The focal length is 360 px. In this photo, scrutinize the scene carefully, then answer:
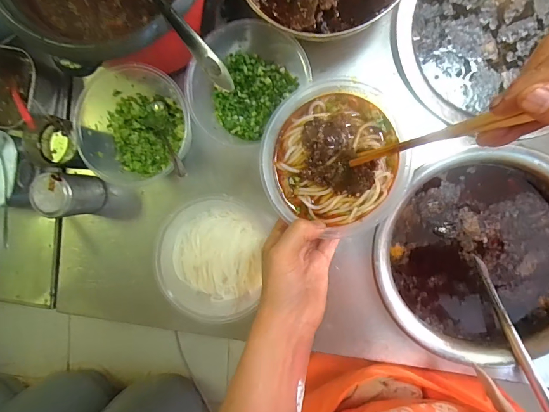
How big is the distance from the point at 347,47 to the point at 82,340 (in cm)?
145.1

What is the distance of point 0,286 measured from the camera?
554 millimetres

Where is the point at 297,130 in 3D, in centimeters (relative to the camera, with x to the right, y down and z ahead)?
(2.2, -7.3, 34.8)

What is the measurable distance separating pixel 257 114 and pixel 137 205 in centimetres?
20.5

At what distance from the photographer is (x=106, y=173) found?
43.4cm

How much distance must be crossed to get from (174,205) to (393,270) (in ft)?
1.023

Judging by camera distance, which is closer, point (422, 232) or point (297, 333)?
point (297, 333)

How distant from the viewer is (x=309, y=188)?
1.158ft

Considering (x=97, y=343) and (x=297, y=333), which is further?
(x=97, y=343)

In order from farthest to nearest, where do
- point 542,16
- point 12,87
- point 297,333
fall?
point 12,87, point 542,16, point 297,333

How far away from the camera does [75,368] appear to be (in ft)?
4.518

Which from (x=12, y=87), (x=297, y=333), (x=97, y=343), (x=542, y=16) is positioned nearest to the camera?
(x=297, y=333)

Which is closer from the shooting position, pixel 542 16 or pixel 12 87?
pixel 542 16

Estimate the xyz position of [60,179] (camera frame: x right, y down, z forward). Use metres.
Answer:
(-0.255, -0.031, 0.431)

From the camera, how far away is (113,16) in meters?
0.383

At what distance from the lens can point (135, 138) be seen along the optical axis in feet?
1.583

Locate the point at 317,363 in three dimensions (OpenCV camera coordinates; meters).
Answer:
(0.073, 0.264, 0.606)

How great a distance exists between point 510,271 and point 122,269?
51.2cm

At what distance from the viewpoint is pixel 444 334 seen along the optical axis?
1.514 ft

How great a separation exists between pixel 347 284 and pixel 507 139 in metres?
0.284

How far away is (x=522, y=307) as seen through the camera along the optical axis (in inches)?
18.33

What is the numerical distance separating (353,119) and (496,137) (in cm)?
13.6

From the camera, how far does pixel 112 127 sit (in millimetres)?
463
